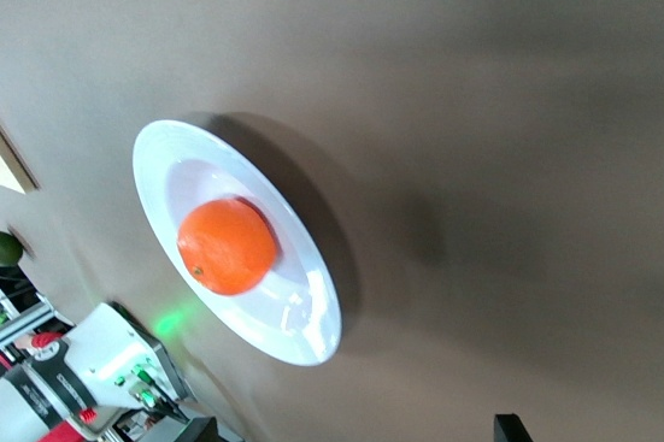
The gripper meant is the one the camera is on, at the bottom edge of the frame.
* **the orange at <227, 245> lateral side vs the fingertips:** Left
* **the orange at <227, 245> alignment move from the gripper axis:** Left 10 cm, then up 5 cm
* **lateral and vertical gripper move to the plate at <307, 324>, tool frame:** Left 5 cm, then down 2 cm
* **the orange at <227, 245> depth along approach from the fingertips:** 18 cm
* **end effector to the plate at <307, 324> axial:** 21 cm
